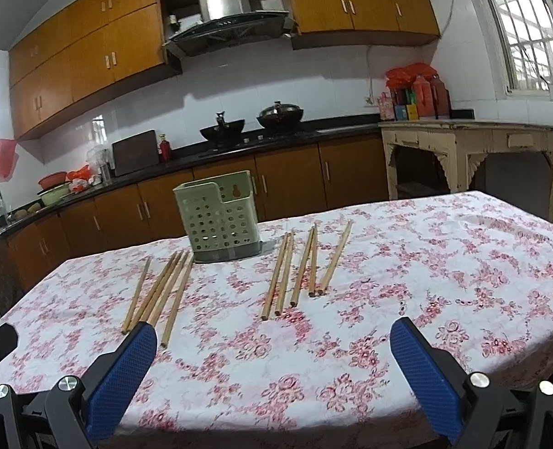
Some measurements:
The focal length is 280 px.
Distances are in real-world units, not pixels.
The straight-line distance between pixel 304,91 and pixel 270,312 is 81 in.
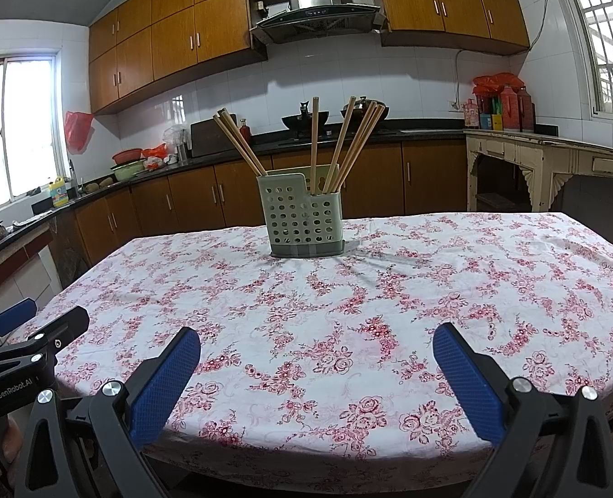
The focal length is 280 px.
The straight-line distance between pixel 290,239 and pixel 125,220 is 72 in.
